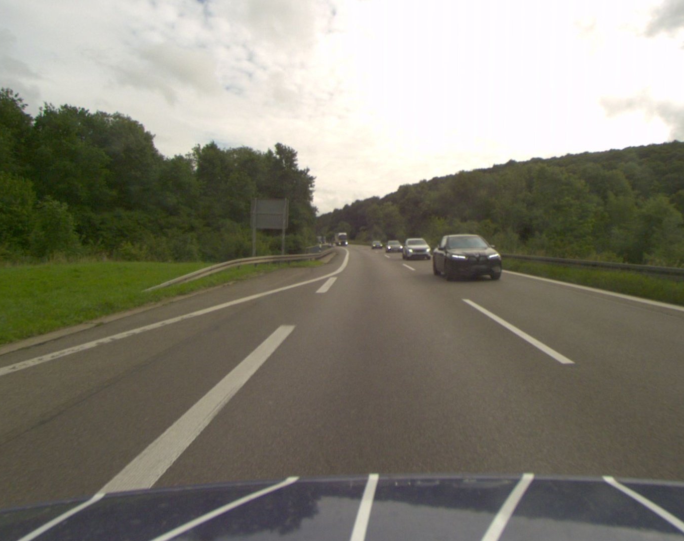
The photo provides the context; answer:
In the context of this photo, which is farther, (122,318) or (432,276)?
(432,276)

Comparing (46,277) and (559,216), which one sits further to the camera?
(559,216)

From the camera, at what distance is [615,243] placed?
73598 millimetres

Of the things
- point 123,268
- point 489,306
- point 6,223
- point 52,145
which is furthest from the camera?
point 52,145

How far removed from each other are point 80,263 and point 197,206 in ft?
111

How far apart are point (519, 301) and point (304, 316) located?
532cm

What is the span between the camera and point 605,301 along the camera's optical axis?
34.9ft

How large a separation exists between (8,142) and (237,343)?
47.6 metres

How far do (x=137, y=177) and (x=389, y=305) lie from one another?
179 ft

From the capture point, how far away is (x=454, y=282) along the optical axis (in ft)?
53.9

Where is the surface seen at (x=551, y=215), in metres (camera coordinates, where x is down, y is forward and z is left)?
(-9.41, 75.33, -36.13)

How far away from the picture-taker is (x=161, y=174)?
5460 centimetres

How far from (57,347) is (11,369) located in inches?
51.2

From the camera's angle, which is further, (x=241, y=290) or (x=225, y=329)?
(x=241, y=290)

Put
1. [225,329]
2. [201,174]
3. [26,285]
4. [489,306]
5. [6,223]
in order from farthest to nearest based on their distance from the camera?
1. [201,174]
2. [6,223]
3. [26,285]
4. [489,306]
5. [225,329]

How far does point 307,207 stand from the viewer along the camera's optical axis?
2840 inches

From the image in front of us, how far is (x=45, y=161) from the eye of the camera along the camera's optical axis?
46887mm

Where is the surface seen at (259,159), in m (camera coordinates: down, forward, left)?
(-18.54, 76.25, 13.33)

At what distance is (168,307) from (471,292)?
27.4ft

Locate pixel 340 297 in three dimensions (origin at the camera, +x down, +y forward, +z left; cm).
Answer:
(77, 1380, -1)

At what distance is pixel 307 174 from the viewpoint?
73319 millimetres

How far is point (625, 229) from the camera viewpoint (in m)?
73.4

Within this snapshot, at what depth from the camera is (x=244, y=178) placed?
59870mm
